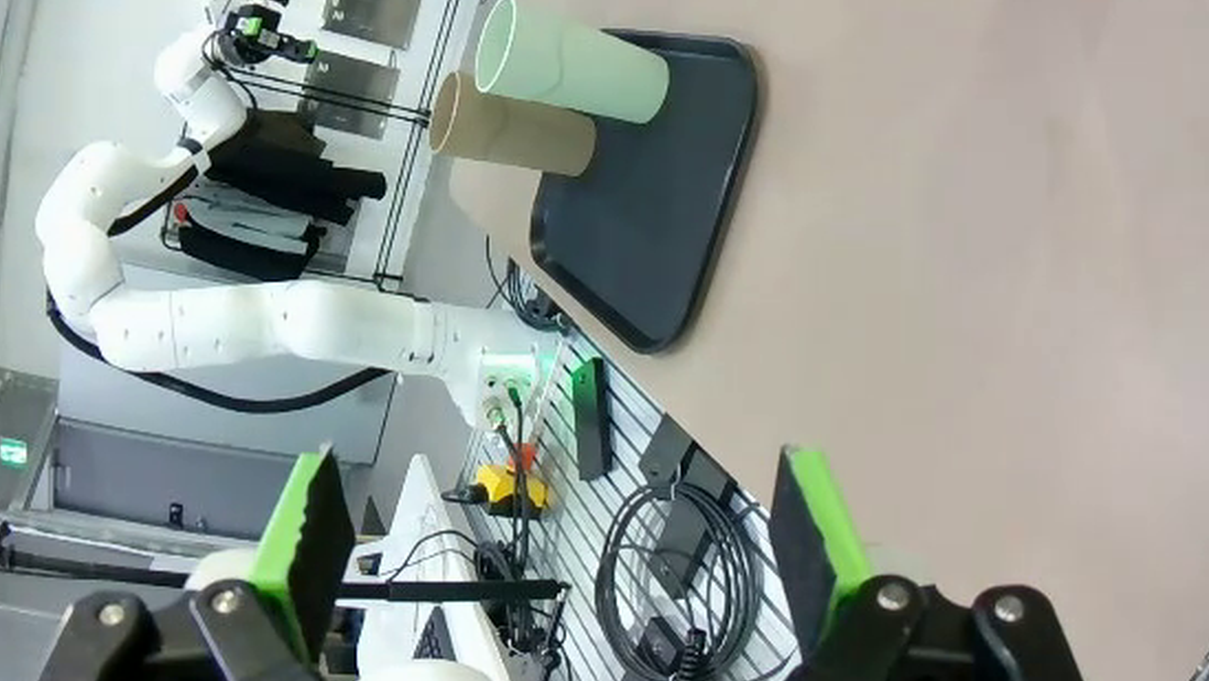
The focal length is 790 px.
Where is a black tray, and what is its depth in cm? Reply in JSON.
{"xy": [624, 234], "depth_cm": 71.9}
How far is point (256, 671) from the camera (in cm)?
7.8
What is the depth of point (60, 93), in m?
4.019
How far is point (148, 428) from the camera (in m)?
4.301
